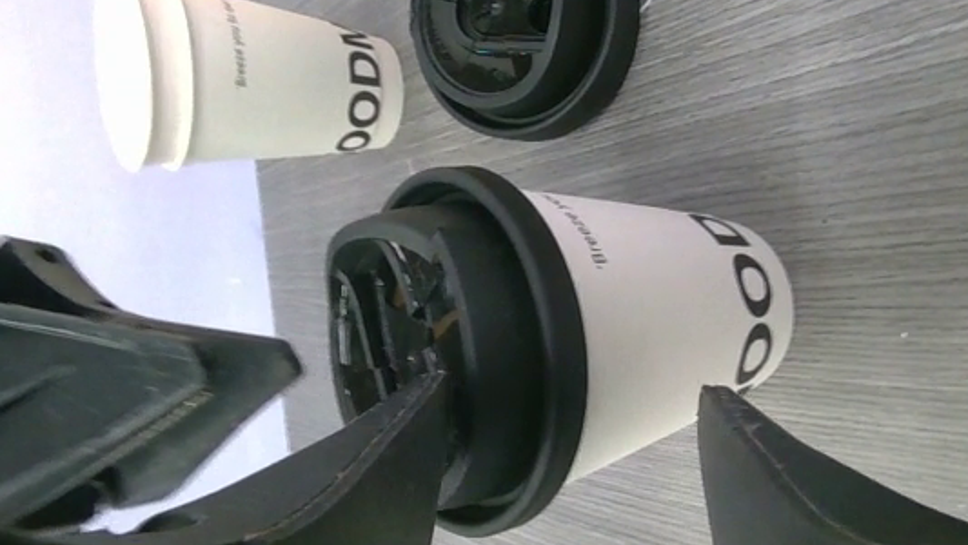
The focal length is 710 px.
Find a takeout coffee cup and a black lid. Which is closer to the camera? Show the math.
Takeout coffee cup: at (578, 320), depth ≈ 14.5 cm
Black lid: at (527, 8), depth ≈ 24.7 cm
Depths: 14.5 < 24.7
Answer: takeout coffee cup
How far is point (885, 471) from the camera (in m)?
0.209
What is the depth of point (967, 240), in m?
0.185
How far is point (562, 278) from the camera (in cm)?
14.5
